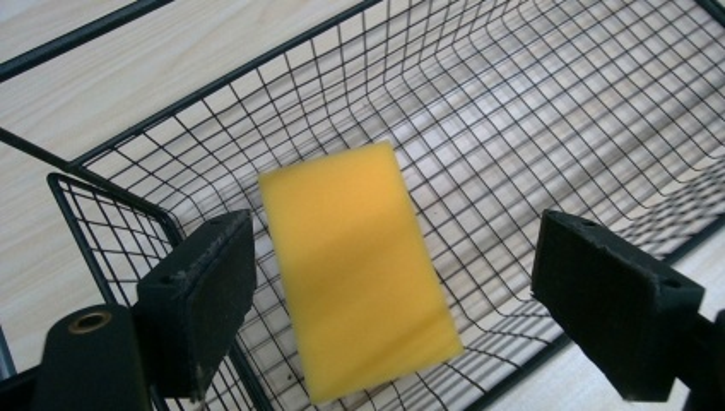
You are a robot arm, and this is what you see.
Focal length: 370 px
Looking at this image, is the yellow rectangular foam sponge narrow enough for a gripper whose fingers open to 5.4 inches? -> Yes.
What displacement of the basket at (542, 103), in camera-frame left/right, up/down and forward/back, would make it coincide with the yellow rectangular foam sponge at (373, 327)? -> 4.1 inches to the left; 4.5 inches down; 2.6 inches back.
